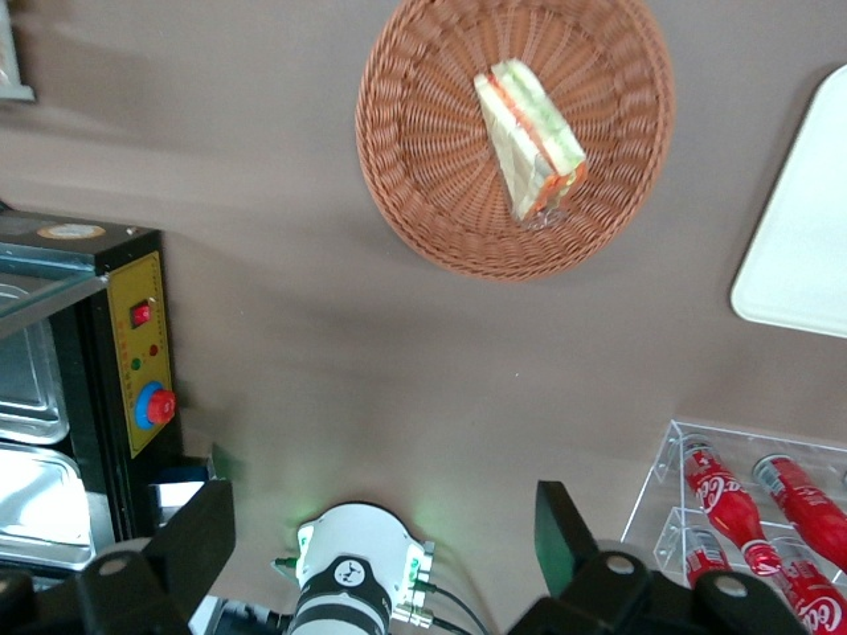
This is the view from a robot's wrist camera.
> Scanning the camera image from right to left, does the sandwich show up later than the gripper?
no
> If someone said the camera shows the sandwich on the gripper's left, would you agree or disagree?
disagree
